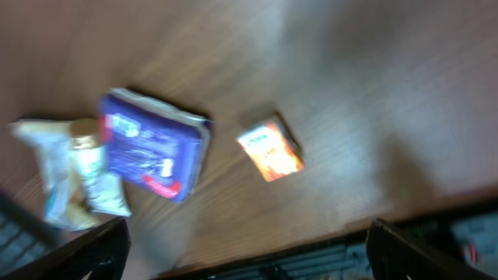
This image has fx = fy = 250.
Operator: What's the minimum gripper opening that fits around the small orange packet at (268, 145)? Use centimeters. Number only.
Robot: 5.3
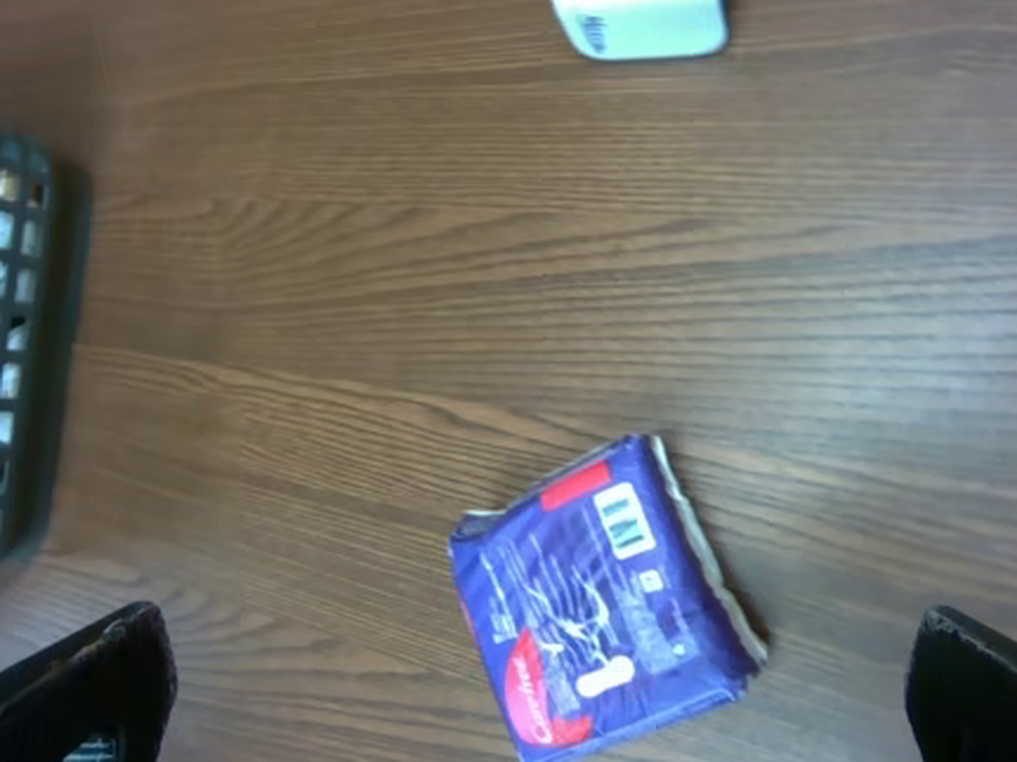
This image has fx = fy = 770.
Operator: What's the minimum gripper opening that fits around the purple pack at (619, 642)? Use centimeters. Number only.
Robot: 12.4
